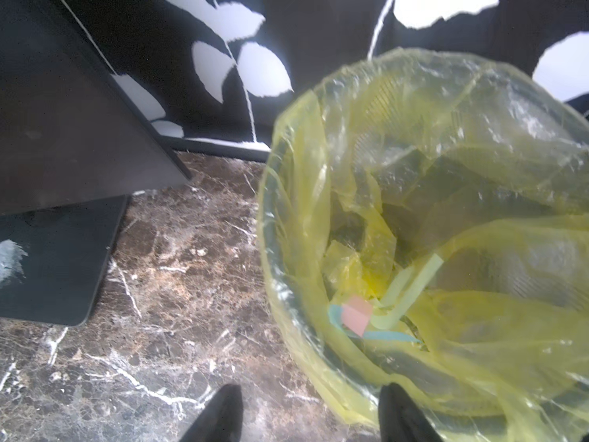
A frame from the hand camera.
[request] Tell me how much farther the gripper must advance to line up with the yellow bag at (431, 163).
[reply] about 0.215 meters
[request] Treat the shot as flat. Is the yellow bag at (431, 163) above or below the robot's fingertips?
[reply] above
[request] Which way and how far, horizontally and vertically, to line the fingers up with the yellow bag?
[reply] right 0.124 meters, up 0.033 meters
